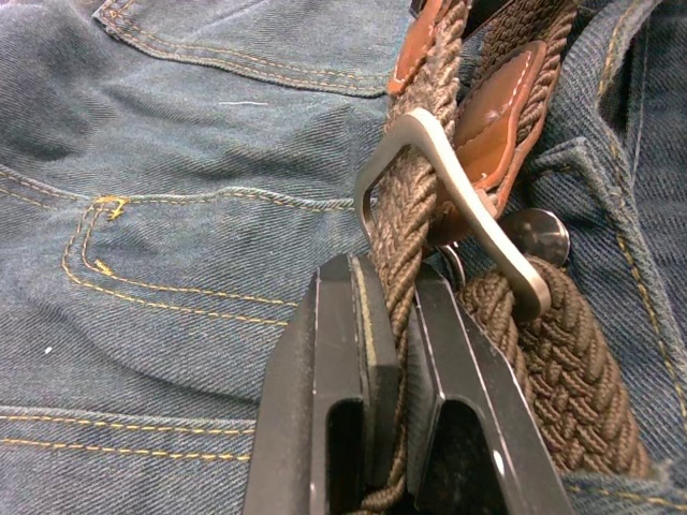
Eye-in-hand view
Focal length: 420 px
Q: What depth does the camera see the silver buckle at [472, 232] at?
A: Depth: 71 millimetres.
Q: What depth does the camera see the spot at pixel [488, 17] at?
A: Depth: 99 millimetres.
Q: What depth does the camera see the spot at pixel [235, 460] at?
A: Depth: 89 millimetres.
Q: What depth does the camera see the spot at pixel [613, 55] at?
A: Depth: 95 millimetres.
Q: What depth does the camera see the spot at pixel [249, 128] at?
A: Depth: 153 millimetres.
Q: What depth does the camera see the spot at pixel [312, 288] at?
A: Depth: 72 millimetres.
